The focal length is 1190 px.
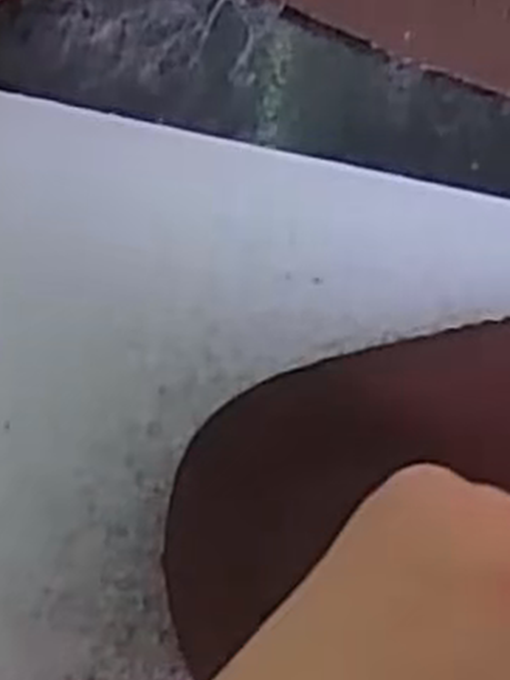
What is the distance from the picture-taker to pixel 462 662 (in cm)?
15.9

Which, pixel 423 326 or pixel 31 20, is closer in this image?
pixel 423 326

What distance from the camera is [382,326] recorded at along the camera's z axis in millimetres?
240

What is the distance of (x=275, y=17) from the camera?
0.283 metres

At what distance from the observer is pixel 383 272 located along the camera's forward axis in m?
0.241

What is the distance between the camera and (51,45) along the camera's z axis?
284mm

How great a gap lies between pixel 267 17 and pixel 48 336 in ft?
0.317

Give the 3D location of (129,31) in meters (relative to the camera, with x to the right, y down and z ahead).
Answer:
(-0.030, -0.073, 0.285)

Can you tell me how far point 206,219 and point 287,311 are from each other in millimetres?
25

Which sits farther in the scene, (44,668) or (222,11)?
(222,11)

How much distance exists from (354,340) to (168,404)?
0.039m

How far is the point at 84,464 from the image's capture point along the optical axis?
0.239 m

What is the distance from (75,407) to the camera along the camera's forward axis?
0.792 ft

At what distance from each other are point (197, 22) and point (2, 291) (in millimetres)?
85

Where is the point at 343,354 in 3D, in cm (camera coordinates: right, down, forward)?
(1.8, 0.3, 23.9)

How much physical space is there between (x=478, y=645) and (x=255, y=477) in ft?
0.272

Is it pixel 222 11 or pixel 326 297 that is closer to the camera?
pixel 326 297

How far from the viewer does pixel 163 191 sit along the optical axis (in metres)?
0.246

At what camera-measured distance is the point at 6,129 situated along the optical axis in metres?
0.249

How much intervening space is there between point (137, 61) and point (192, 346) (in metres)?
0.081

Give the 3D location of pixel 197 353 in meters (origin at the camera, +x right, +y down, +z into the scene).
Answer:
(-0.011, 0.003, 0.241)
